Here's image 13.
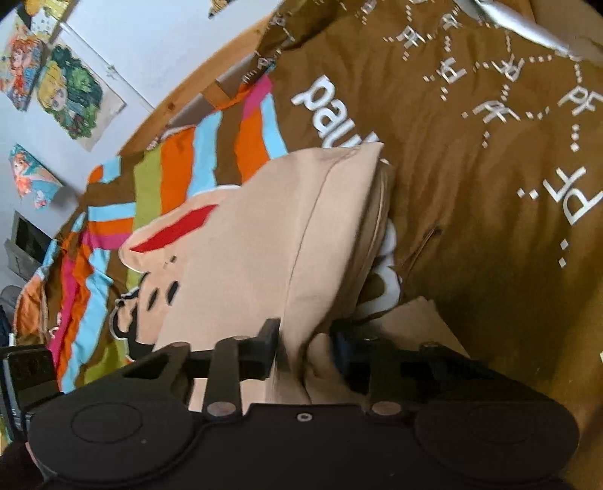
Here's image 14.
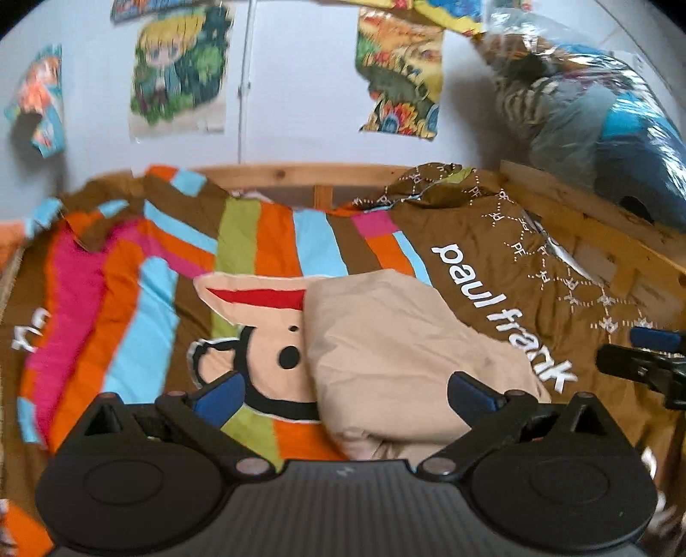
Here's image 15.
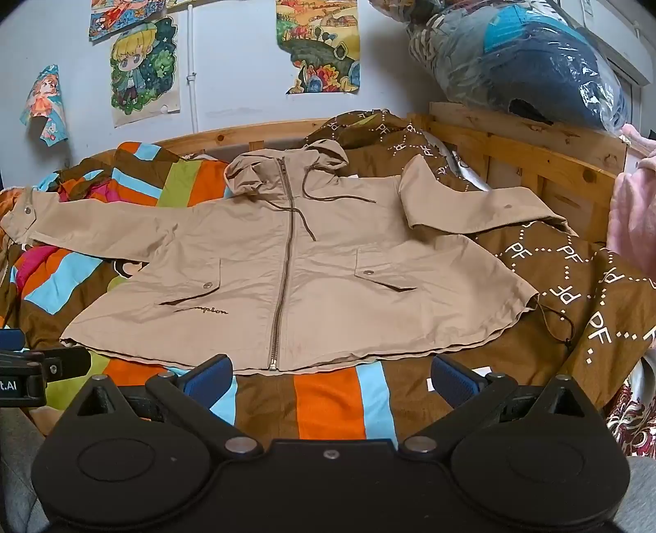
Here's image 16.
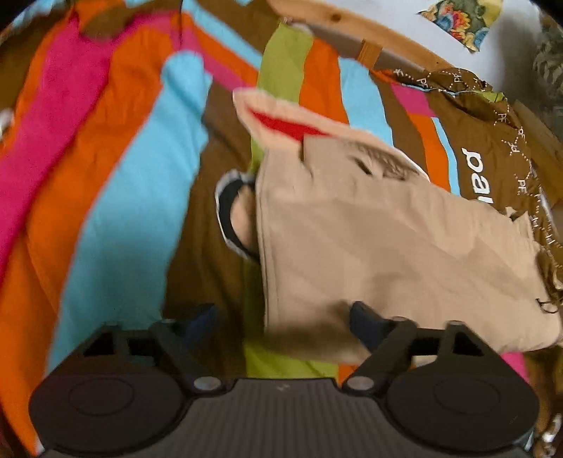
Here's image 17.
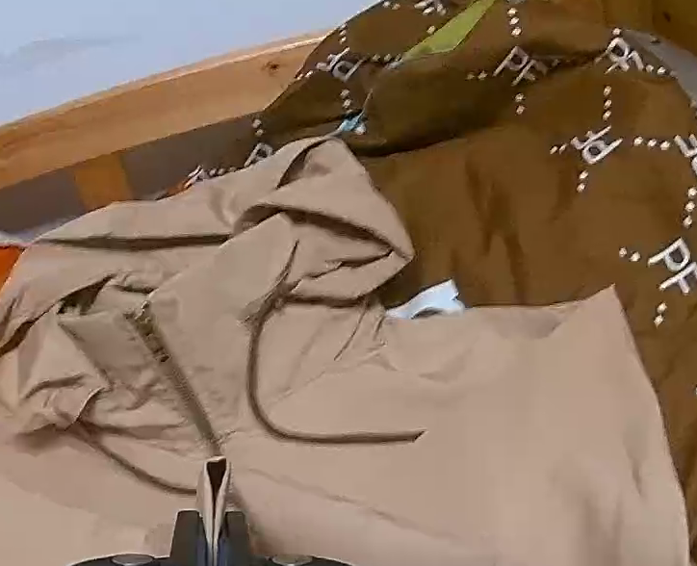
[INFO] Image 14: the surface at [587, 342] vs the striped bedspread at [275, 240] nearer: the surface at [587, 342]
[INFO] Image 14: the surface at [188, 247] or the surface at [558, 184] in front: the surface at [188, 247]
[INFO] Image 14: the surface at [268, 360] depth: 401 mm
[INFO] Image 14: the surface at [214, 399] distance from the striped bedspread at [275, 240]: 560 mm
